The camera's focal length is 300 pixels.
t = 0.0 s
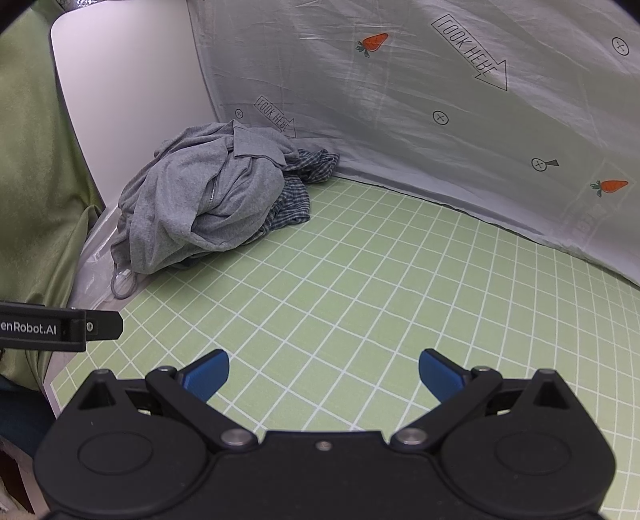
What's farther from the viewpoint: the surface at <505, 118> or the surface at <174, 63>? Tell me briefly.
It would be the surface at <174, 63>.
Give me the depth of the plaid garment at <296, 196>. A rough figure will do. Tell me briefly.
About 53 centimetres.
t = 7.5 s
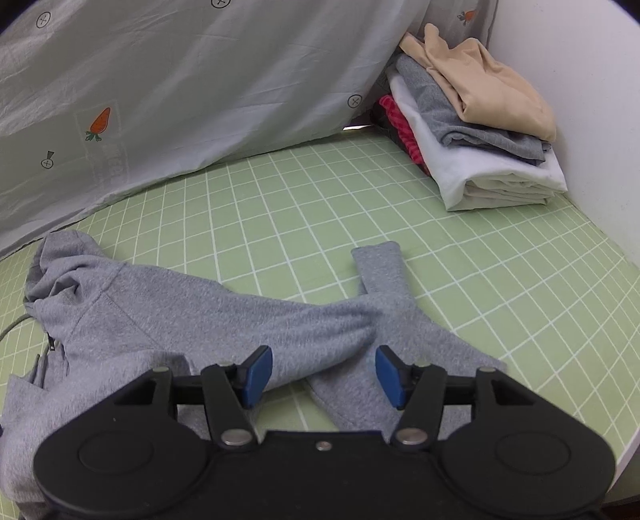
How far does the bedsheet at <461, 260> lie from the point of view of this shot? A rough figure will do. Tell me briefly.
About 31 centimetres from the camera.
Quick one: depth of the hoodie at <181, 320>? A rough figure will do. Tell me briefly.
That's 22 centimetres.
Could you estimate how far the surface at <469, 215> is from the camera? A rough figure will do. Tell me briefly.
Estimated at 36 centimetres.
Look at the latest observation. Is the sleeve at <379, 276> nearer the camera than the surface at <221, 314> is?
No.
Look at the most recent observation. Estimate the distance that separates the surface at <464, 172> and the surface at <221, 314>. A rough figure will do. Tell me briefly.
About 30 centimetres.
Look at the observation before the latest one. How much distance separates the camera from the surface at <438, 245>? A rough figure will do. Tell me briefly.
About 43 centimetres from the camera.
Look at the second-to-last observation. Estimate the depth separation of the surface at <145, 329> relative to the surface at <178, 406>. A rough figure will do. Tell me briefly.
The surface at <145, 329> is farther by 28 centimetres.
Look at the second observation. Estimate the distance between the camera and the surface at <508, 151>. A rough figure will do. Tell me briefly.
The camera is 34 centimetres from the surface at <508, 151>.
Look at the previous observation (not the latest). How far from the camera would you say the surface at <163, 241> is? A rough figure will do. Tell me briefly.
Roughly 35 centimetres from the viewpoint.
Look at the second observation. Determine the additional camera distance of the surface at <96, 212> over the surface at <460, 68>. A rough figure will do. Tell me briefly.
Estimated 8 centimetres.
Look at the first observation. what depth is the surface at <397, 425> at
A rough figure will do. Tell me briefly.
It's 25 centimetres away.
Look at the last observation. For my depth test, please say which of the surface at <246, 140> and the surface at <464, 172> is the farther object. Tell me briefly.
The surface at <246, 140> sits farther back.
